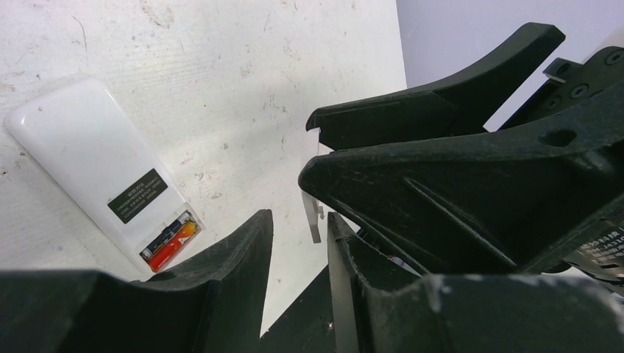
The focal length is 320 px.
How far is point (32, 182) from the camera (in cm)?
17.6
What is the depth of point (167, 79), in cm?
23.9
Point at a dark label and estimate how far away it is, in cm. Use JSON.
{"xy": [129, 204], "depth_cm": 20.1}
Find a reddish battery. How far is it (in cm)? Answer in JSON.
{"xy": [161, 257], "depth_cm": 22.4}
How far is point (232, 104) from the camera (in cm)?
28.9
